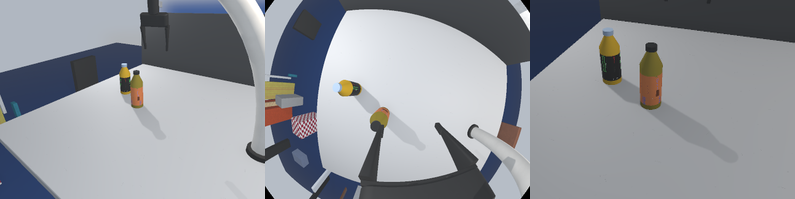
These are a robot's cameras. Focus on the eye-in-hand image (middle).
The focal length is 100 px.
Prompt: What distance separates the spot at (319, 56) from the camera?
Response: about 127.4 centimetres

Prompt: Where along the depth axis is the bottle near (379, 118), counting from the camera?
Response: about 29.0 centimetres

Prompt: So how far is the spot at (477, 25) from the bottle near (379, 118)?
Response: about 67.9 centimetres

